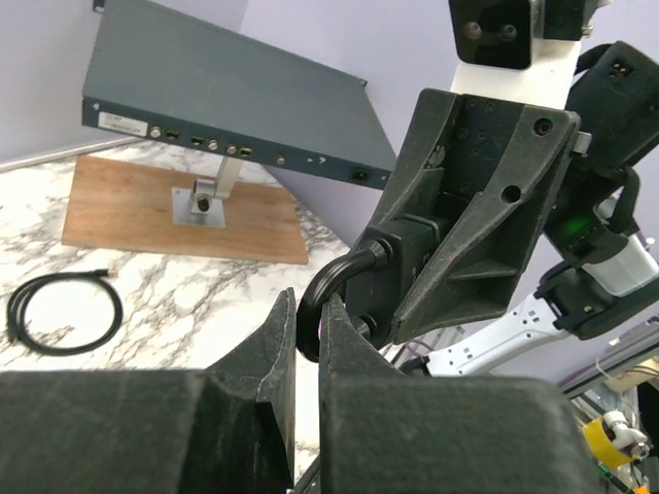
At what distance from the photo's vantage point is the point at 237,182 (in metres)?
0.91

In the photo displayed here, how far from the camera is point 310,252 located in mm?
889

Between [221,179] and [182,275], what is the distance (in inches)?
7.48

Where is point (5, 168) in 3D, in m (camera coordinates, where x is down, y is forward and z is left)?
(-0.144, 0.686, 0.562)

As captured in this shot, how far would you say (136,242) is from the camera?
69.6 cm

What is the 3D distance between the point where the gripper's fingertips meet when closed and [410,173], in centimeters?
9.1

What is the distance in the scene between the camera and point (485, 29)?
196 millimetres

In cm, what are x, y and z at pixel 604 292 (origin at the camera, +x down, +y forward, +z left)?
(4.8, 47.4, -32.4)

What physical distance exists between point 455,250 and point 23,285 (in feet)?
2.10

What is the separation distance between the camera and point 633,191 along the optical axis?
284 mm

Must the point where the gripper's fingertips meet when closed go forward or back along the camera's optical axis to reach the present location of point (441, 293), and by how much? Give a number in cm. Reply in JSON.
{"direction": "forward", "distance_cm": 2.4}

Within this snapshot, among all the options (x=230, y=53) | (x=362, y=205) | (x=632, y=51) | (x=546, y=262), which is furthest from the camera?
(x=362, y=205)

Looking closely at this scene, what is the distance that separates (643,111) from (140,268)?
686 millimetres

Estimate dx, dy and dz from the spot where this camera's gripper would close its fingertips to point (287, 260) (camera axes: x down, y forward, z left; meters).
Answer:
(-0.001, 0.679, 0.085)

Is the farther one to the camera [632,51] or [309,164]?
[309,164]

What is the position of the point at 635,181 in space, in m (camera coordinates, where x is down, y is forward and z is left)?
(-0.049, 0.280, -0.213)

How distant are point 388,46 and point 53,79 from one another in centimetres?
58.9

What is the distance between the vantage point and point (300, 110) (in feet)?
2.03

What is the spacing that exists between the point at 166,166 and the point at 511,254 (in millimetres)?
820

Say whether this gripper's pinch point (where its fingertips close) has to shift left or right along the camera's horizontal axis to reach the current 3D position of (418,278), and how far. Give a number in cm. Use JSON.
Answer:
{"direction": "right", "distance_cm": 4.2}

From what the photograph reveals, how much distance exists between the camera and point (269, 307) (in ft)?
2.45

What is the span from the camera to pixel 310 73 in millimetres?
720

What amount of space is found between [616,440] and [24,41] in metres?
1.28

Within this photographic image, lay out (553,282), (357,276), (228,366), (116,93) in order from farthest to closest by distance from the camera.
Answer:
1. (553,282)
2. (116,93)
3. (357,276)
4. (228,366)

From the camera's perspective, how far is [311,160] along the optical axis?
0.57 metres

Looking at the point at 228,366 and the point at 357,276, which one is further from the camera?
the point at 357,276

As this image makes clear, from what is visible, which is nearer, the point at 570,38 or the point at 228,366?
the point at 228,366
